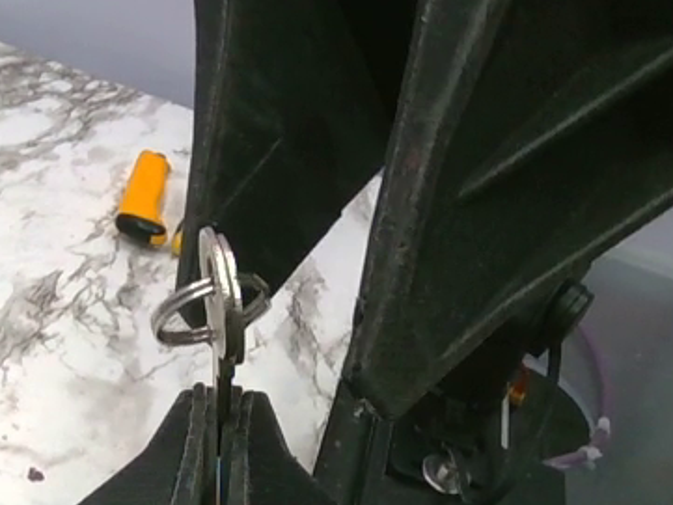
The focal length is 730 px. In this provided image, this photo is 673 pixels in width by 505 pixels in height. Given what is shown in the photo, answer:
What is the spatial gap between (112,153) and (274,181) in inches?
19.71

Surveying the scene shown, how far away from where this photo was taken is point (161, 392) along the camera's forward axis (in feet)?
1.425

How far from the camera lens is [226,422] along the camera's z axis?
119 millimetres

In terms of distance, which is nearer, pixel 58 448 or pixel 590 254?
pixel 590 254

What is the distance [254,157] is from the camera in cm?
16.6

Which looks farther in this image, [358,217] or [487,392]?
[358,217]

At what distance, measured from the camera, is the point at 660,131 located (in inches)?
5.51

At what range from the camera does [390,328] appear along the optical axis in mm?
112

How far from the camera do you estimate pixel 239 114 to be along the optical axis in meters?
0.162

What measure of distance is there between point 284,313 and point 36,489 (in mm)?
223

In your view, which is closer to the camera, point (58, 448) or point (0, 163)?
point (58, 448)

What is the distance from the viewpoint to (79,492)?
362mm

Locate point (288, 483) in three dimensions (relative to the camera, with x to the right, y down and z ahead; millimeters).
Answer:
(-6, 29, 91)

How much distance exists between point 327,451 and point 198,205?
1.012 feet

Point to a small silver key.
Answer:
(226, 306)

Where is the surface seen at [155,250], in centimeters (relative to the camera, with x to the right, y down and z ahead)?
(-13.6, -0.1, 54.3)

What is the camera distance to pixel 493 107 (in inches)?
4.64

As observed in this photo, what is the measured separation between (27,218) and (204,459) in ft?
1.570
